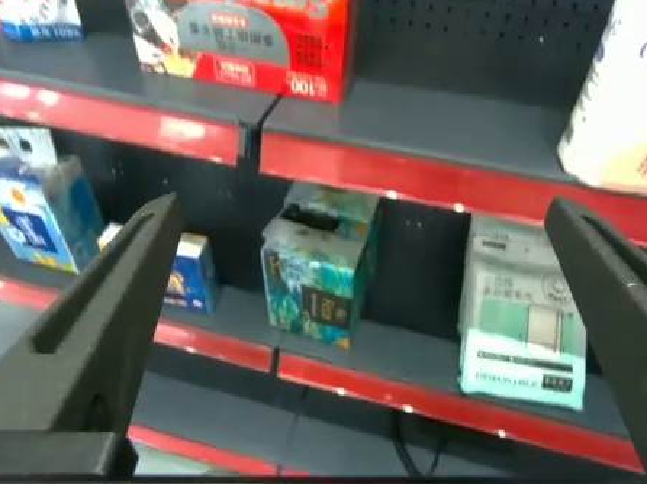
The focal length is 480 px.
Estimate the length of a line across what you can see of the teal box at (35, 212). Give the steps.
Actual size ~ 15.4 cm
Opposite edges: (2, 232), (87, 182)
Size in pixels = sqrt((87 - 2)**2 + (232 - 182)**2) = 99 px
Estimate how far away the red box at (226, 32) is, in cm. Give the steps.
Actual size ~ 22.8 cm
Opposite edges: (134, 32), (354, 32)
Size in pixels = 354 - 134 = 220 px
Distance from the camera = focal length * actual size / size in pixels = 480 * 22.8 / 220 = 49.7 cm
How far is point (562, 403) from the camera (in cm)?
65.7
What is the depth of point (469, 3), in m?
0.592
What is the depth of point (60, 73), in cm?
49.5
